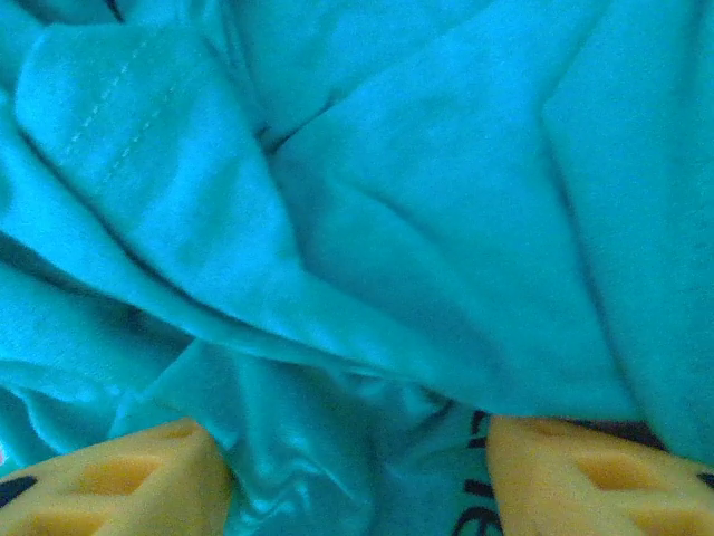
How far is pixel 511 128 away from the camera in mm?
83

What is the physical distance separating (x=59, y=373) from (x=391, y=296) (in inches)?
2.42

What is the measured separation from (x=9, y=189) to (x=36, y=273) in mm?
15

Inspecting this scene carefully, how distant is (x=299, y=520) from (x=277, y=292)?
0.147 feet

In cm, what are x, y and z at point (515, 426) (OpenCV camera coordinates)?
(2.8, 3.0, 8.0)

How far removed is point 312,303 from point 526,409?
0.137 ft

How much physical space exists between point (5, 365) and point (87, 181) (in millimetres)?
42

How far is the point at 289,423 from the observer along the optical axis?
0.242 feet

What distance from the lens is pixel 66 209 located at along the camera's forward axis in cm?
6.1

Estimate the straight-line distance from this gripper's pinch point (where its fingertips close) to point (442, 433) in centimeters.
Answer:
1.9

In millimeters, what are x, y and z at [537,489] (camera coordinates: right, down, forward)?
(28, 36, 69)

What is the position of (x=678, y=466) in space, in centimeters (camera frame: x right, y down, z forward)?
(4.8, 3.0, 6.5)

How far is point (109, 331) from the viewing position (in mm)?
72

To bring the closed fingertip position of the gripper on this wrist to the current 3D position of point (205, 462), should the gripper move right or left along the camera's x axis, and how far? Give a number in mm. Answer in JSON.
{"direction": "left", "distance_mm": 27}

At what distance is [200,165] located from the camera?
0.212ft

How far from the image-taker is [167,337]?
7.6 cm

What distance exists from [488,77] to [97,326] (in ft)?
0.27

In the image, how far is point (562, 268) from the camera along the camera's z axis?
3.19 inches

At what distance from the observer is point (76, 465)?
67 millimetres

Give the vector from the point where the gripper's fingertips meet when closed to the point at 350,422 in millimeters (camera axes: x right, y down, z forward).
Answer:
(-2, -6, -14)

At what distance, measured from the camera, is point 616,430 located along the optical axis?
79mm
